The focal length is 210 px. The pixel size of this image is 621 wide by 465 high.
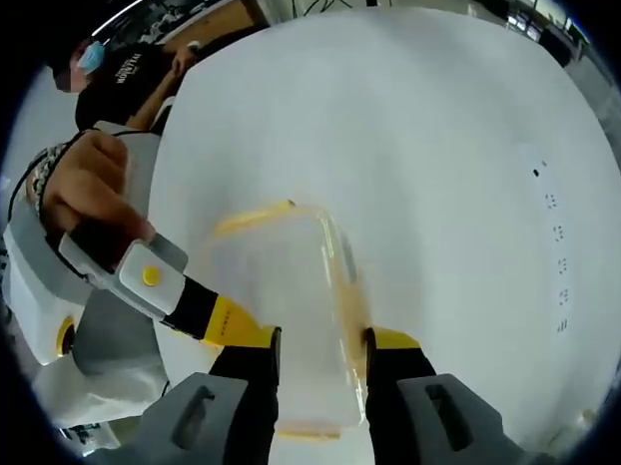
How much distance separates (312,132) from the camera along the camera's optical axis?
8.82 inches

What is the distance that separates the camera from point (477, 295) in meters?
0.151

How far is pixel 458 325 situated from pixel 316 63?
0.388 metres

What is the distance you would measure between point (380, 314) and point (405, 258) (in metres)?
0.056

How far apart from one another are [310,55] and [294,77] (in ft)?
0.212

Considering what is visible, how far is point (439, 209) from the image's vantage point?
0.576 feet

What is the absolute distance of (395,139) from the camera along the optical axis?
198 mm

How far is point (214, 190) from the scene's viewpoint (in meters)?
0.249

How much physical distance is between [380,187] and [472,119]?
0.540 ft

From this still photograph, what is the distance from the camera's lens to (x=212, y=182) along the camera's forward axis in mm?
253

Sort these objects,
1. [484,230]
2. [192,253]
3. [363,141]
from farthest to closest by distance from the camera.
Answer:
1. [192,253]
2. [363,141]
3. [484,230]

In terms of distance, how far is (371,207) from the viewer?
0.636 ft

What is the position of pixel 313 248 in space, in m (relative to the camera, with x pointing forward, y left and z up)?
(0.202, -0.003, -0.016)

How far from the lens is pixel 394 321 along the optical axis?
17.1cm

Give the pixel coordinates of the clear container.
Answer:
(291, 303)

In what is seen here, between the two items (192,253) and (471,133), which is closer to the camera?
(471,133)

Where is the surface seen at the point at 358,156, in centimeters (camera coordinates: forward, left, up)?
(20.6, -5.0, 8.0)

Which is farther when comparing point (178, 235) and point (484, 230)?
point (178, 235)
